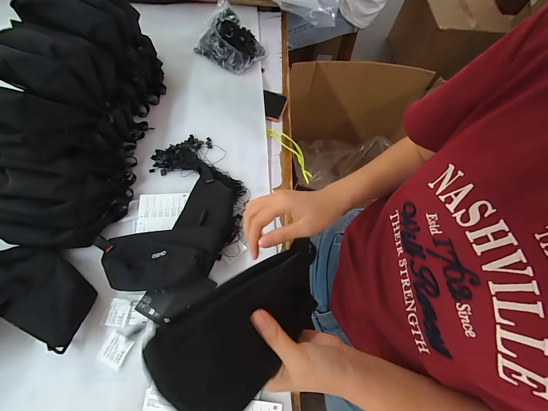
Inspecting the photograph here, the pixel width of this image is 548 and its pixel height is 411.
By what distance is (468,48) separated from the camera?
4.622ft

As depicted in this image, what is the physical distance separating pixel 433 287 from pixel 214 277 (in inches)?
12.25

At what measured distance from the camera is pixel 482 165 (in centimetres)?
20.2

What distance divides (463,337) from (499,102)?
207mm

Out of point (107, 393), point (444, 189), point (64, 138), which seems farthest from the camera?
point (64, 138)

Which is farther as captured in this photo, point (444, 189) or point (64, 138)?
point (64, 138)

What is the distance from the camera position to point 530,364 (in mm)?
162

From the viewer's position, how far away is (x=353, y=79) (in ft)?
3.070

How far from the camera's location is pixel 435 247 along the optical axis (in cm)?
22.7

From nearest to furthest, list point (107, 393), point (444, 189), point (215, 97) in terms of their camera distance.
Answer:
point (444, 189) → point (107, 393) → point (215, 97)

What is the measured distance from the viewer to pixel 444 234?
0.222m

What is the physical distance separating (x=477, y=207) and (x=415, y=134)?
155 mm

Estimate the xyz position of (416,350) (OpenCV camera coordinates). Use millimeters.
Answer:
(155, 157, 252)

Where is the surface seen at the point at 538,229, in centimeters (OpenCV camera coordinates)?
(19.3, 1.8, 17.0)

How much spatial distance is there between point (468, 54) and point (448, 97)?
1715 mm

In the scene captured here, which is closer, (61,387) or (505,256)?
(505,256)

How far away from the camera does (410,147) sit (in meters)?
0.356

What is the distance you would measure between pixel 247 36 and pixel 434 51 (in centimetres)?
147.3

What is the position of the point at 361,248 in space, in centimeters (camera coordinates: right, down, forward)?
(13.0, 6.4, 34.4)

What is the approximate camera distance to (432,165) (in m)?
0.259

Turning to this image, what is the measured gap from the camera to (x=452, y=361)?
213 mm

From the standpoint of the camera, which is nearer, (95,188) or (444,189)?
(444,189)

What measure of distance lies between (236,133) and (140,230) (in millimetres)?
276
